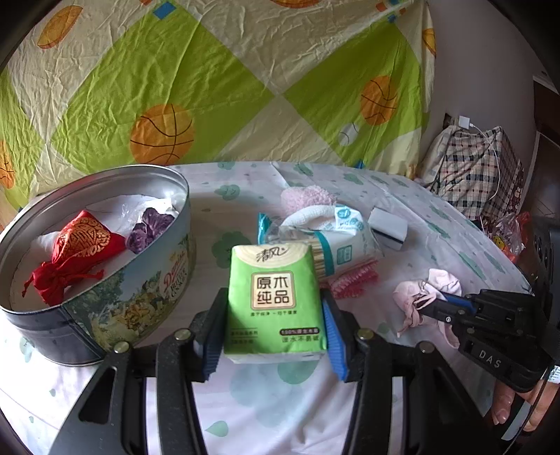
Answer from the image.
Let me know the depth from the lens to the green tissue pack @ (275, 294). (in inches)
4.1 in
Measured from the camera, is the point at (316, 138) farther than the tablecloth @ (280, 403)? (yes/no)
yes
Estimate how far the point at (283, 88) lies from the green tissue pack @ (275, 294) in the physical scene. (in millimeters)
451 mm
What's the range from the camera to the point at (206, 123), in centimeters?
38.7 cm
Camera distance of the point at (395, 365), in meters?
0.063 m
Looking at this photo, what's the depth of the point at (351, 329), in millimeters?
82 mm
